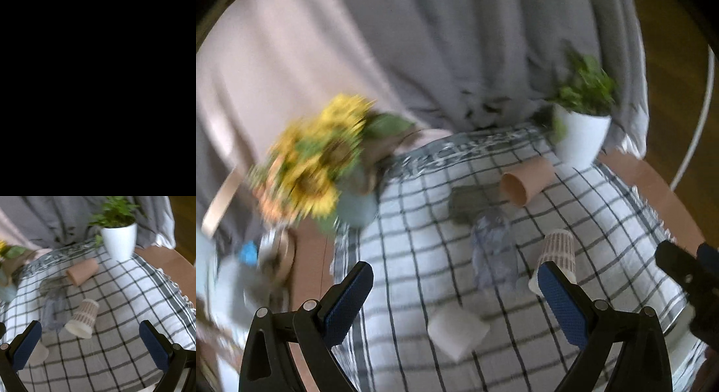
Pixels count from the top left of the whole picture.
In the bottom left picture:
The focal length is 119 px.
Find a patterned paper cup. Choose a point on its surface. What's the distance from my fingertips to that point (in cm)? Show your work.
Where the fingertips would meet: pixel (91, 319), depth ≈ 12.9 cm
Patterned paper cup: pixel (83, 318), depth ≈ 28.0 cm
Forward = object depth - fingertip depth = 28.0 - 12.9 = 15.1 cm
Right of the fingertips ≈ -1.6 cm
Down from the fingertips ≈ 3.9 cm
Straight-line distance = √(forward² + right² + down²) = √(15.1² + (-1.6)² + 3.9²) = 15.7 cm
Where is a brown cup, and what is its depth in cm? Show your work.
Pixel: (82, 272)
Edges: (69, 280), (96, 259)
Apparent size = √((96 - 69)² + (280 - 259)²) = 34 px
Physical size ≈ 12.2 cm
Distance from the camera = focal length · physical size / apparent size = 119 · 12.2 / 34 = 42.7 cm
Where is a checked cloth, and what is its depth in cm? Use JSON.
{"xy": [119, 293], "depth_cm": 37.5}
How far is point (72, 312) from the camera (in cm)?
37.0
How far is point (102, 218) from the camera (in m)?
0.329
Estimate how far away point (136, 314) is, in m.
0.314
